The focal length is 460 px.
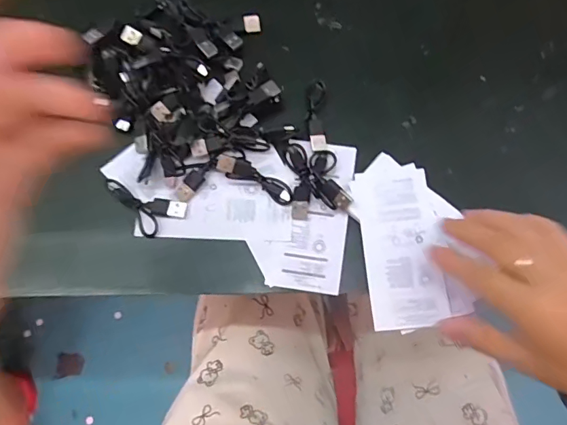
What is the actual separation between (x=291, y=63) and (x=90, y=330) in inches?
35.03

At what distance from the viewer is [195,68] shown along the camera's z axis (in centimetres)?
37.9

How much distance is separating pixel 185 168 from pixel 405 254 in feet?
0.592

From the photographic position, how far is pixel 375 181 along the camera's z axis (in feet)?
1.166

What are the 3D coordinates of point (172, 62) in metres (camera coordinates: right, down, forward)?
(-0.091, -0.124, 0.386)

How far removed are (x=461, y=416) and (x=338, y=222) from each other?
23.0 cm

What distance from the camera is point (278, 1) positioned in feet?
1.361

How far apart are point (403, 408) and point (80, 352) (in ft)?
2.784

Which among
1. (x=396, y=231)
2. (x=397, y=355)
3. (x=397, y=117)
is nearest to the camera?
(x=396, y=231)

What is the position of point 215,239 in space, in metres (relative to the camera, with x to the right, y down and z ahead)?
(-0.052, 0.021, 0.356)

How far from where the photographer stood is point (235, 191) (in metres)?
0.365

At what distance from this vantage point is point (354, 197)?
351mm

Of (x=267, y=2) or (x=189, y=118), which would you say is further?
(x=267, y=2)

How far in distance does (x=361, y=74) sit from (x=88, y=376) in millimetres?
950

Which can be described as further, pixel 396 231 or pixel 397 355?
pixel 397 355

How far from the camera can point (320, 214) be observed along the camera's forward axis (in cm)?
35.7

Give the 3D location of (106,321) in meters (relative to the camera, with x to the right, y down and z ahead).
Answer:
(-0.399, 0.247, 1.068)

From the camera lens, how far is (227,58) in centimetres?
39.7

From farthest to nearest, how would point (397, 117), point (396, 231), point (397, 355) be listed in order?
point (397, 355) → point (397, 117) → point (396, 231)

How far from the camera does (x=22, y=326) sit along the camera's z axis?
108.1cm

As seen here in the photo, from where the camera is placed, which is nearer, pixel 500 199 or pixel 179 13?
pixel 500 199

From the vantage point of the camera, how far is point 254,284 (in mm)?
344

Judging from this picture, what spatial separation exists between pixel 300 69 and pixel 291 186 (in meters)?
0.112
